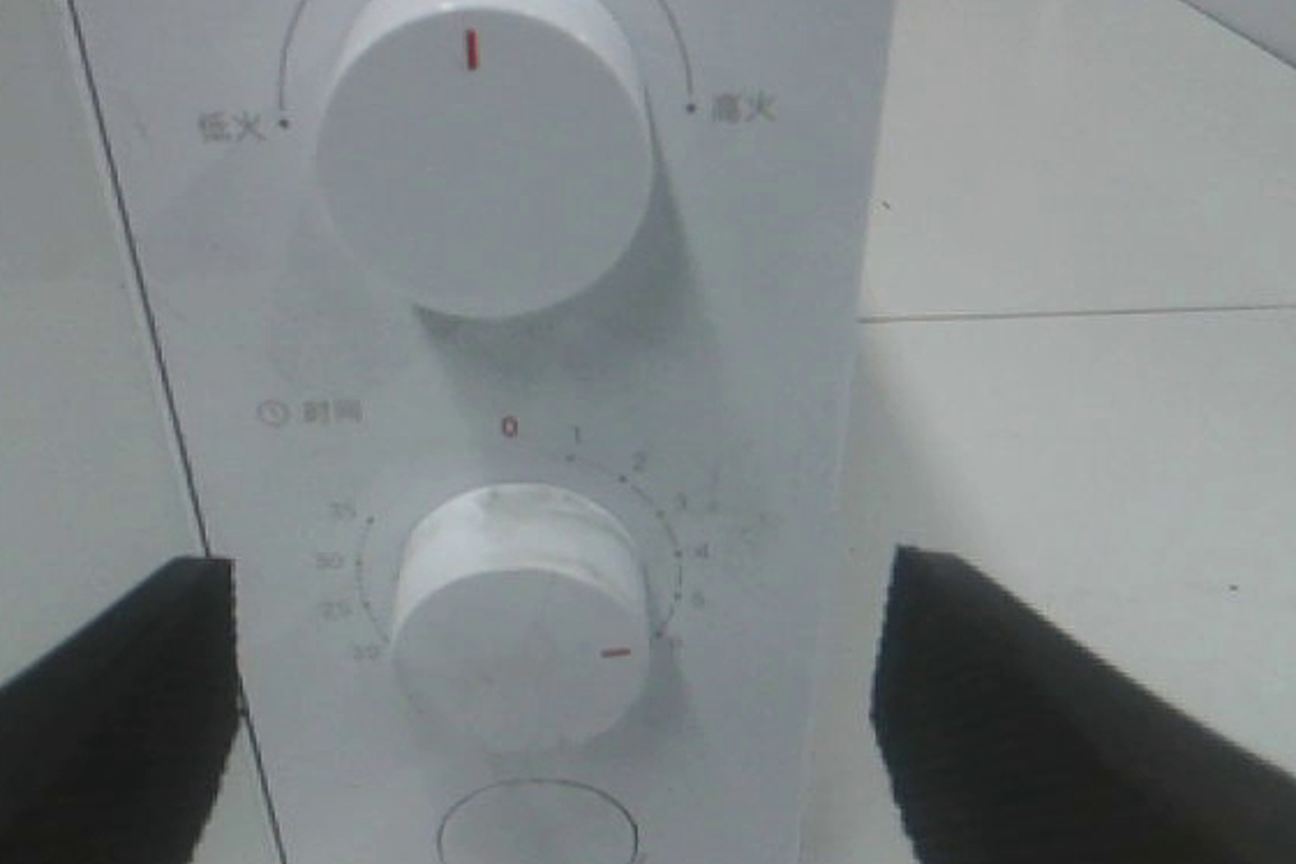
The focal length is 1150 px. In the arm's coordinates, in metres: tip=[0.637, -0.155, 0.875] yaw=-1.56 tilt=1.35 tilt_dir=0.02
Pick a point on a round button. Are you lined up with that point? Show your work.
Round button: at (481, 149)
Spot straight below the gripper: below the image
Error right in the image ≈ -0.009 m
Error up in the image ≈ 0.034 m
Image right, in the arm's axes = (cos(yaw), sin(yaw)) = (cos(-1.56), sin(-1.56)) = (0.011, -1.000)
Image up, in the arm's axes = (-sin(yaw), cos(yaw)) = (1.000, 0.011)
Move = error right · image right + error up · image up = -0.009 · (0.011, -1.000) + 0.034 · (1.000, 0.011) = (0.034, 0.009) m
Target = tip + move = (0.637, -0.155) + (0.034, 0.009) = (0.671, -0.146) m
Distance to move = √(0.034² + 0.009²) = 0.035 m
Lined up (within 0.02 m)? 0.035 ≥ 0.02, so no
